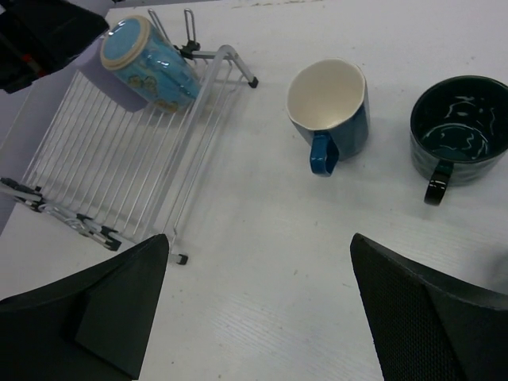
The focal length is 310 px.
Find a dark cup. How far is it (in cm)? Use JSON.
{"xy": [459, 117], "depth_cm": 33.5}
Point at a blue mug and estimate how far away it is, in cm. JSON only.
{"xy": [327, 94], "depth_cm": 31.7}
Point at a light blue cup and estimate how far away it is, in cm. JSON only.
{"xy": [136, 53], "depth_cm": 38.0}
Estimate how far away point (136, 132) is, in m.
0.575
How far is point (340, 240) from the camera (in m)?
0.374
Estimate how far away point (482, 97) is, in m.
0.296
